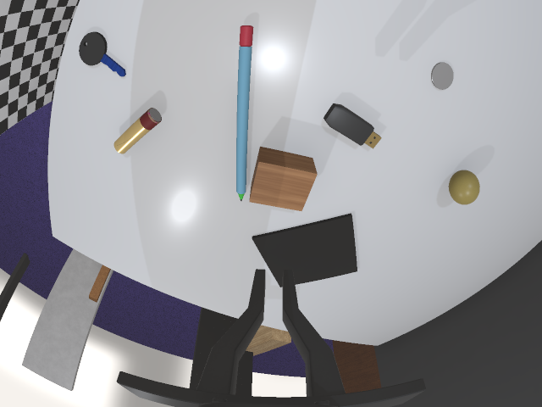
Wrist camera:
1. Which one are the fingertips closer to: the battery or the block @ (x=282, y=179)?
Should be the block.
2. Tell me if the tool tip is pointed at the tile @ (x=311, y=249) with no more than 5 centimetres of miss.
No
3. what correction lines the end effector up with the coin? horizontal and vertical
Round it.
The move is 14 centimetres right and 12 centimetres up.
